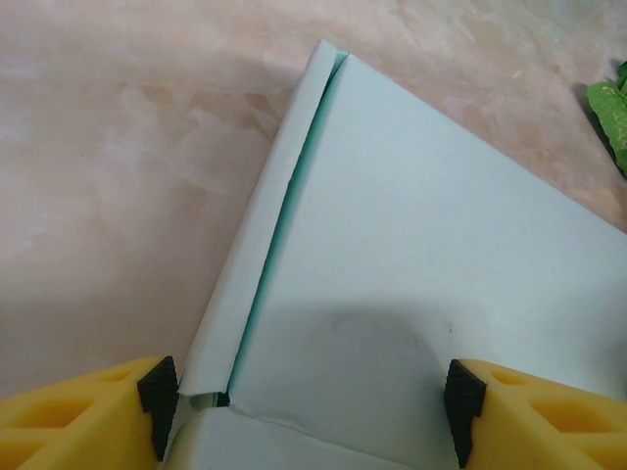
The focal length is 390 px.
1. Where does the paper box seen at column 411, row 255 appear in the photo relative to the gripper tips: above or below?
above
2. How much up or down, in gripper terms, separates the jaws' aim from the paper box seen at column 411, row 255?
up by 2.4 cm
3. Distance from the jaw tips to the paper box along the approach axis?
1.9 cm
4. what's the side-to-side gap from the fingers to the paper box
right by 2.6 cm
